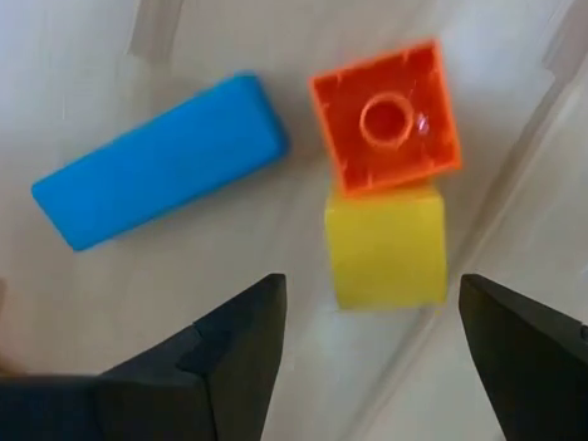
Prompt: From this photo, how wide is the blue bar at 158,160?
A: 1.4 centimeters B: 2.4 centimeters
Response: B

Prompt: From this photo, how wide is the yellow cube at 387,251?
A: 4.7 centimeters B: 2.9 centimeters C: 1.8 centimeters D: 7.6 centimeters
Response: B

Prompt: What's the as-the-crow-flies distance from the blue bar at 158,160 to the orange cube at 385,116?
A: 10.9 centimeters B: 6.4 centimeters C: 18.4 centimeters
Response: B

